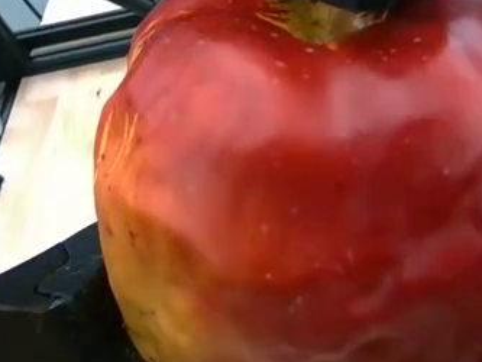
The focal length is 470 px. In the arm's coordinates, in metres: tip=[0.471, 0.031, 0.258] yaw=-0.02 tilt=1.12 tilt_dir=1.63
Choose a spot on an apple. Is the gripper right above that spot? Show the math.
Apple: at (340, 171)
Going straight down, the gripper lands at: (329, 201)
Error right in the picture: about 0.004 m
Error up in the picture: about -0.026 m (measured in the arm's xy plane; from this camera angle, the point appears above the landing spot)
Picture right, in the arm's axes = (cos(yaw), sin(yaw)) = (cos(-0.02), sin(-0.02)) = (1.000, -0.020)
Picture up, in the arm's axes = (-sin(yaw), cos(yaw)) = (0.020, 1.000)
Move = error right * picture right + error up * picture up = 0.004 * (1.000, -0.020) + (-0.026) * (0.020, 1.000) = (0.003, -0.026) m
Goal = tip + move = (0.471, 0.031) + (0.003, -0.026) = (0.474, 0.005) m
Length of the move = sqrt(0.003^2 + (-0.026)^2) = 0.026 m
Lined up (within 0.02 m)? 0.026 >= 0.02, so no
